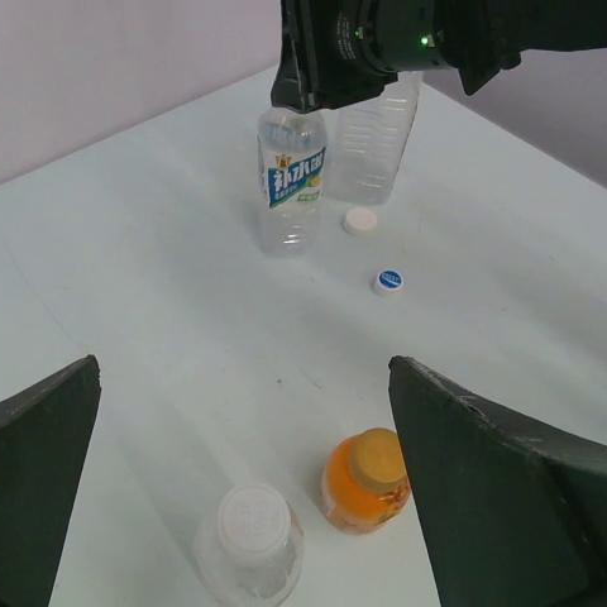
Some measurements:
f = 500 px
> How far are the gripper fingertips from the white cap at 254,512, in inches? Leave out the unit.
5.9
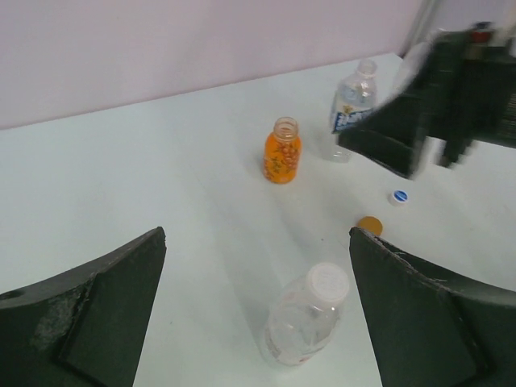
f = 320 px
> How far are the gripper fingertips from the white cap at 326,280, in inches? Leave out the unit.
4.3
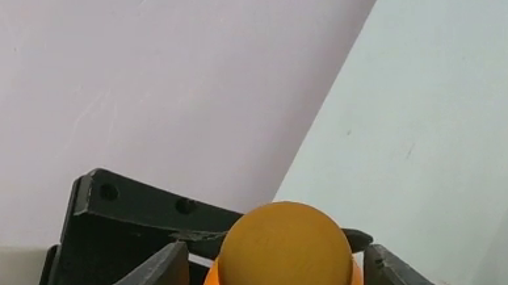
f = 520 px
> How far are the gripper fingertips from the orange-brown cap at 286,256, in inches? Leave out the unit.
0.2
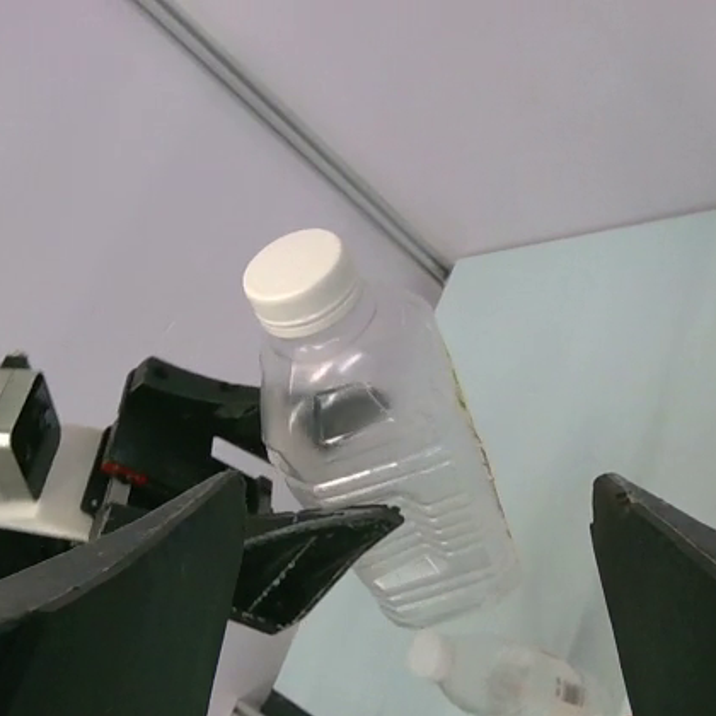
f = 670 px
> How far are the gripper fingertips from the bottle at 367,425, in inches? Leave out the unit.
4.4
